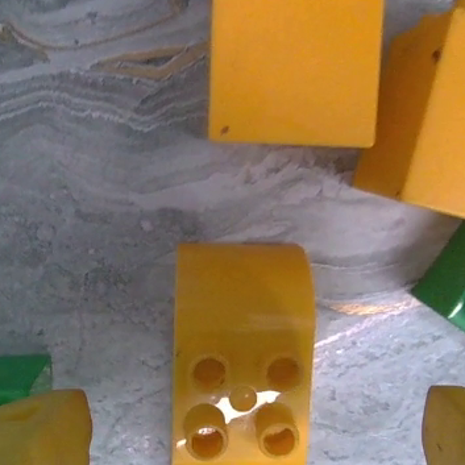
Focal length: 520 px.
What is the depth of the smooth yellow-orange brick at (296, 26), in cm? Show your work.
Real size: about 3.1 cm
Edge pixels: (212, 22), (380, 30)
Size in pixels = sqrt((380 - 212)^2 + (30 - 22)^2) = 168 px
Distance = focal length * real size / size in pixels = 520 * 3.1 / 168 = 9.6 cm
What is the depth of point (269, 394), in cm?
11.5
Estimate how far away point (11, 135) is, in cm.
12.0
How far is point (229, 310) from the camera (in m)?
0.112
